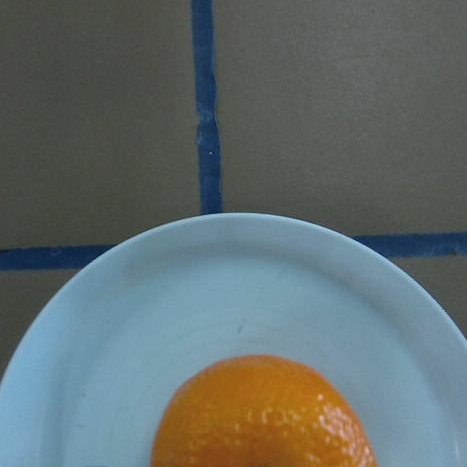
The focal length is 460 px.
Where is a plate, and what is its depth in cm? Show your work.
Position in the image: (187, 287)
Edge pixels: (22, 340), (465, 340)
Size in pixels = 465 - 22 = 443 px
True size ≈ 16.6 cm
Distance from the camera = focal length · true size / size in pixels = 460 · 16.6 / 443 = 17.2 cm
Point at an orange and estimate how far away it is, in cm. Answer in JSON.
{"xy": [263, 411], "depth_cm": 15.4}
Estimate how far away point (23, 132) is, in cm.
21.3
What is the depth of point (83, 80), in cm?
21.5
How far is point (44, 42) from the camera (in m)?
0.220
